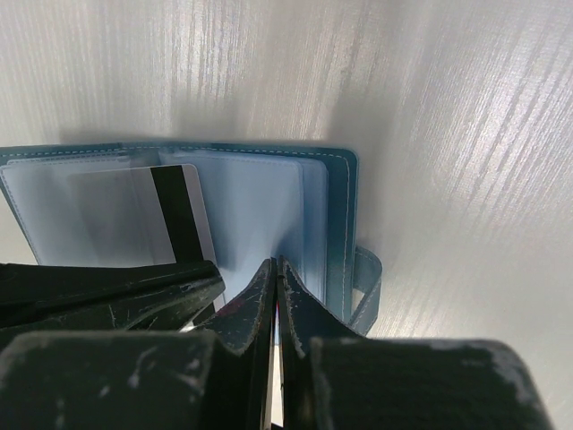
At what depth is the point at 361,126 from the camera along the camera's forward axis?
12.2 centimetres

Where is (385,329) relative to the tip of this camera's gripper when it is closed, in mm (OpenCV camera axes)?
(48, 30, 9)

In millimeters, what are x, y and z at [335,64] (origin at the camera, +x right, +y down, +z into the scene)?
(16, -51, 116)

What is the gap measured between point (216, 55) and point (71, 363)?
0.119 m

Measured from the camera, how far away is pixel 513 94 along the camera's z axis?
0.342 ft

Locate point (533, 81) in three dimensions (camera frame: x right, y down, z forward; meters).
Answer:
(0.072, -0.040, 0.101)

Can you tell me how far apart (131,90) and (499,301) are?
170 mm

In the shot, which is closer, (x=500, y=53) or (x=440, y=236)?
(x=500, y=53)

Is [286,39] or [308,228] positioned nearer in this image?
[286,39]

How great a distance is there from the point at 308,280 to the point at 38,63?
150mm

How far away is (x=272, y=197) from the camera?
0.139 meters

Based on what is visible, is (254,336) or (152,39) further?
(152,39)

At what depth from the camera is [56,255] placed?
0.159 m

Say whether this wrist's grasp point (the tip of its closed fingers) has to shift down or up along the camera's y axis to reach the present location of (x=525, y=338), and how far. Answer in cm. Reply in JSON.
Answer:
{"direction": "down", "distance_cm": 2.8}

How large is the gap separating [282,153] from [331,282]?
2.26 inches

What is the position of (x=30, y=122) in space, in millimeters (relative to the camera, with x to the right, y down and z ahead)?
(-124, -46, 168)

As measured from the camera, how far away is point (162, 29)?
12.8 cm

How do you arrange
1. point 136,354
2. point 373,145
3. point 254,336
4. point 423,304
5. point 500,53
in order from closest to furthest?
1. point 136,354
2. point 254,336
3. point 500,53
4. point 373,145
5. point 423,304

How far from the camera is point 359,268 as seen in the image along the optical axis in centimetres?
14.4

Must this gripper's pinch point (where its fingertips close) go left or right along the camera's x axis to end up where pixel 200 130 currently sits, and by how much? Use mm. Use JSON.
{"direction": "left", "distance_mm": 31}

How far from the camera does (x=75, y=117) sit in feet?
0.519

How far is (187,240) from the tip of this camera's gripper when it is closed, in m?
0.043

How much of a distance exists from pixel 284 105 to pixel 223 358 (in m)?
0.108

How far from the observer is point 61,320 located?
0.102 m

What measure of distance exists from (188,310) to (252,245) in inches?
1.52

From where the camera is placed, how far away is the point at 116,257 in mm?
162

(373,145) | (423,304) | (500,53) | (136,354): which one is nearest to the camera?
(136,354)
